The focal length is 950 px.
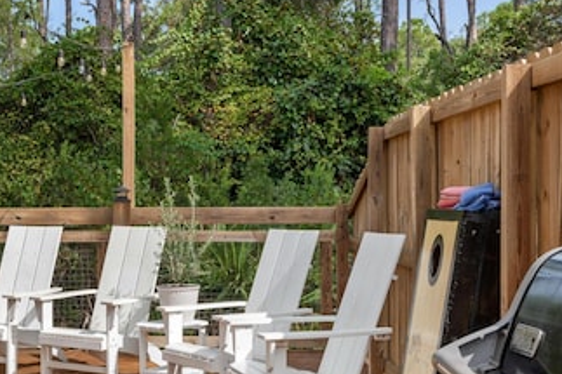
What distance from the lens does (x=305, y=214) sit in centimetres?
663

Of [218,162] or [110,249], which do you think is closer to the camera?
[110,249]

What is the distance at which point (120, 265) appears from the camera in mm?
6041

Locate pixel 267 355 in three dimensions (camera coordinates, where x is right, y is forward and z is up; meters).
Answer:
(-0.06, 3.99, -0.71)

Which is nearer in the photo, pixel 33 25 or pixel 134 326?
pixel 134 326

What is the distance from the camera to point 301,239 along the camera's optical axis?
5190 millimetres

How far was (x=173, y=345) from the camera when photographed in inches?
201

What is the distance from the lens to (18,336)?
5.81 m

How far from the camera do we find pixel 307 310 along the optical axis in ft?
16.8

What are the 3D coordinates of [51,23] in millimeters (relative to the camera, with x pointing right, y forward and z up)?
(-5841, 23857, 4170)

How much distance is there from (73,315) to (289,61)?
19.3 feet

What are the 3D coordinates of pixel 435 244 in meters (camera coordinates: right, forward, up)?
(0.58, 3.68, -0.22)

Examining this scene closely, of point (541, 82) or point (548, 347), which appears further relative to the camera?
point (541, 82)

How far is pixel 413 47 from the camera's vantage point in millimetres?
30905

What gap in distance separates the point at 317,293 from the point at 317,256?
29 cm

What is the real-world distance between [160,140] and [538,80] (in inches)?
307

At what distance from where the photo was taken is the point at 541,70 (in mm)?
3095

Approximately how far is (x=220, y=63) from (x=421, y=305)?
8.68m

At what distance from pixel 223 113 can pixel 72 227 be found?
4808 millimetres

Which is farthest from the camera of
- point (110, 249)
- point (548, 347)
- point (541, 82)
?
point (110, 249)

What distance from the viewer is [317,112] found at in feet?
38.3

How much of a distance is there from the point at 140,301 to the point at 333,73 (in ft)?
21.7

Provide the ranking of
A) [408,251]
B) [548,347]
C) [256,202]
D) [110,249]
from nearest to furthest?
1. [548,347]
2. [408,251]
3. [110,249]
4. [256,202]
